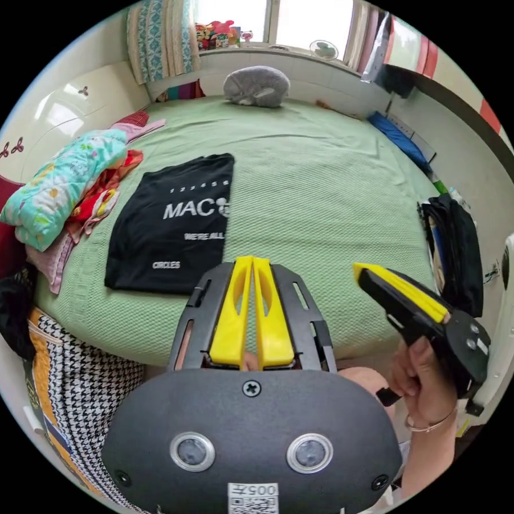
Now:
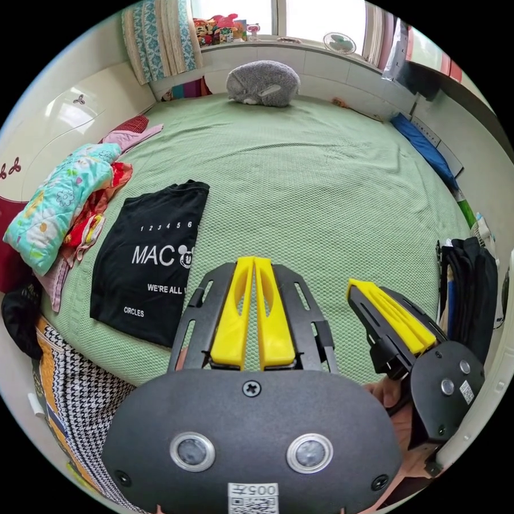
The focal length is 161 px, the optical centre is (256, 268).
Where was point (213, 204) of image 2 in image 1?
[239, 172]
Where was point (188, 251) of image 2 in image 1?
[227, 203]
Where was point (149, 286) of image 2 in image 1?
[186, 236]
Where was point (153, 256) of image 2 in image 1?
[190, 209]
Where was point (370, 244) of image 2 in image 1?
[365, 202]
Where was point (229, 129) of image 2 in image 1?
[234, 123]
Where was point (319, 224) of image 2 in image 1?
[326, 188]
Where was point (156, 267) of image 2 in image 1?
[195, 218]
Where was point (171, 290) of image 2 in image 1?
[212, 236]
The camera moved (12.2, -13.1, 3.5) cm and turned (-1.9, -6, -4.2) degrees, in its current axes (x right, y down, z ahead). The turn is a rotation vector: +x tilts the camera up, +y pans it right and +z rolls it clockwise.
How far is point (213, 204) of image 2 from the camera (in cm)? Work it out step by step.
Match in image 1: (239, 172)
Lens distortion: too large to triangulate
Depth ~ 37.9 cm
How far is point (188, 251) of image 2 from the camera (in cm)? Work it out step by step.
Match in image 1: (227, 203)
Lens distortion: small
Corrected for the turn = (227, 203) rotated by (1.9, 6, 4.2) degrees = (249, 196)
Parallax in x = 249 - 188 = 61 px
Pixels from centre = 249 - 256 = -7 px
Depth = (focal length * move right - pixels from centre * move ahead) / parallax = (161 * 12.2 - (-7) * 3.5) / 61 = (1964.2 - (-24.5)) / 61 = 1988.7 / 61 = 32.6 cm
